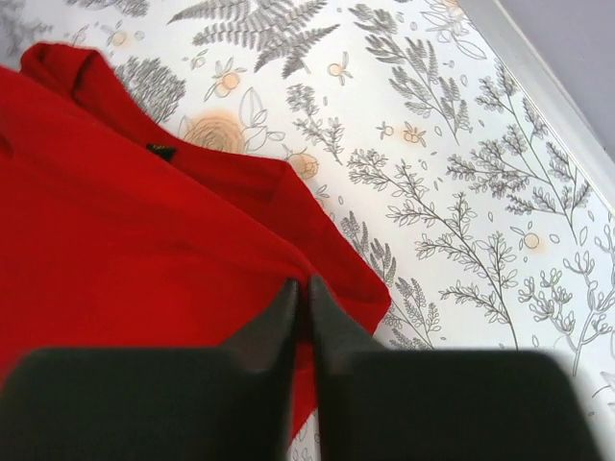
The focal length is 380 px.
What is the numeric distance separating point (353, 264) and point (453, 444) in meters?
0.179

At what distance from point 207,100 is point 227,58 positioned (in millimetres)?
31

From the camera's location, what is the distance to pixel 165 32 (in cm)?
24.5

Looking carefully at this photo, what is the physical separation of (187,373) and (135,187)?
179 mm

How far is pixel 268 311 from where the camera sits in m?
0.104

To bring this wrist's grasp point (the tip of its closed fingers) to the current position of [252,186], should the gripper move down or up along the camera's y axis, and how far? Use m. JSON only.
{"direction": "up", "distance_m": 0.047}

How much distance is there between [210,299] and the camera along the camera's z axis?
0.674 feet

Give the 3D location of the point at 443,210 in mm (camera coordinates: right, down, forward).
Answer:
(82, -14, 227)

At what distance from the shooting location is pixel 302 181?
0.218m

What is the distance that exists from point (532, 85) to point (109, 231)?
0.268 m

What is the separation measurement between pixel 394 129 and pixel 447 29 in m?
0.075

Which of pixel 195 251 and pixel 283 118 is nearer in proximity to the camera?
pixel 195 251

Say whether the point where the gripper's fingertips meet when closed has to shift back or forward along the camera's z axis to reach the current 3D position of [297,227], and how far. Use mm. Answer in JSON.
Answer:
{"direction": "forward", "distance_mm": 63}

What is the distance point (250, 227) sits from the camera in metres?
0.178

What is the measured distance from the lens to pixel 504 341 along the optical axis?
219 millimetres

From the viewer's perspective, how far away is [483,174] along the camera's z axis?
0.750 feet

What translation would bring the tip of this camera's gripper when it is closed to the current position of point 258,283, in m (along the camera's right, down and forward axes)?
(-0.025, 0.006, 0.048)

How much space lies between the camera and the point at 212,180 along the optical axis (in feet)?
0.733

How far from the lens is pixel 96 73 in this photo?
23.7cm

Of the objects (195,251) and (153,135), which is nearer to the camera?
(195,251)

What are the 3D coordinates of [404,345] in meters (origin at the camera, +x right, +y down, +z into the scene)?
(0.056, 0.065, 0.221)

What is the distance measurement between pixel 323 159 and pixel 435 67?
0.092m

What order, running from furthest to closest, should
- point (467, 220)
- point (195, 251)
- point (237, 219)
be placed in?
point (467, 220)
point (195, 251)
point (237, 219)

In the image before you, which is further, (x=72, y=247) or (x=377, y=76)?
(x=377, y=76)

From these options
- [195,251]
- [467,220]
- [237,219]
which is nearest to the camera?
[237,219]

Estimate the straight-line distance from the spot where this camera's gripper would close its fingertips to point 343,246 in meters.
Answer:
0.064

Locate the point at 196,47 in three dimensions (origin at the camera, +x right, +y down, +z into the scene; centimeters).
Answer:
(-7.2, -12.1, 24.3)
